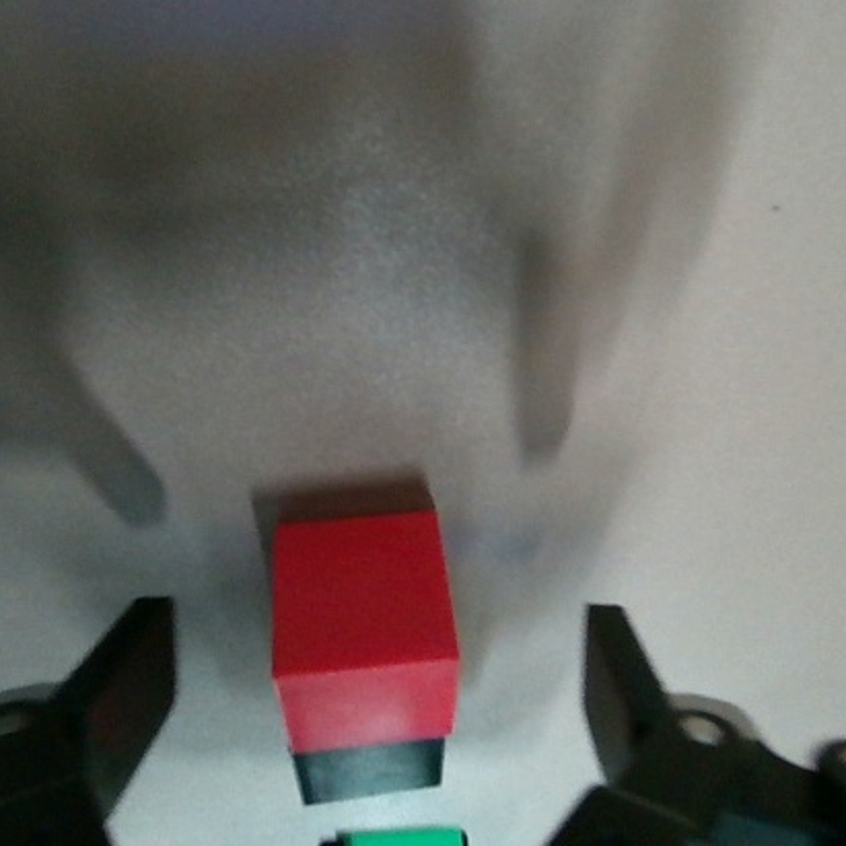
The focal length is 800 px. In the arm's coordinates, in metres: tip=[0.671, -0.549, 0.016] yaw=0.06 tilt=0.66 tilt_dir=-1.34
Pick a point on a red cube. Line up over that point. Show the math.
Red cube: at (359, 624)
Where the gripper would land: (380, 662)
Error right in the picture: about -0.002 m
Error up in the picture: about 0.026 m
Picture right, in the arm's axes = (cos(yaw), sin(yaw)) = (cos(0.06), sin(0.06)) = (0.998, 0.060)
Picture up, in the arm's axes = (-sin(yaw), cos(yaw)) = (-0.060, 0.998)
Move = error right * picture right + error up * picture up = -0.002 * (0.998, 0.060) + 0.026 * (-0.060, 0.998) = (-0.004, 0.026) m
Target = tip + move = (0.671, -0.549) + (-0.004, 0.026) = (0.667, -0.523) m
Length of the move = sqrt((-0.004)^2 + 0.026^2) = 0.026 m
Lined up already (within 0.02 m)? 0.026 >= 0.02, so no
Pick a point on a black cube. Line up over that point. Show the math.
Black cube: at (375, 764)
Where the gripper would land: (380, 662)
Error right in the picture: about -0.003 m
Error up in the picture: about -0.012 m
Picture right, in the arm's axes = (cos(yaw), sin(yaw)) = (cos(0.06), sin(0.06)) = (0.998, 0.060)
Picture up, in the arm's axes = (-sin(yaw), cos(yaw)) = (-0.060, 0.998)
Move = error right * picture right + error up * picture up = -0.003 * (0.998, 0.060) + (-0.012) * (-0.060, 0.998) = (-0.002, -0.012) m
Target = tip + move = (0.671, -0.549) + (-0.002, -0.012) = (0.669, -0.561) m
Length of the move = sqrt((-0.002)^2 + (-0.012)^2) = 0.012 m
Lined up already (within 0.02 m)? 0.012 < 0.02, so yes
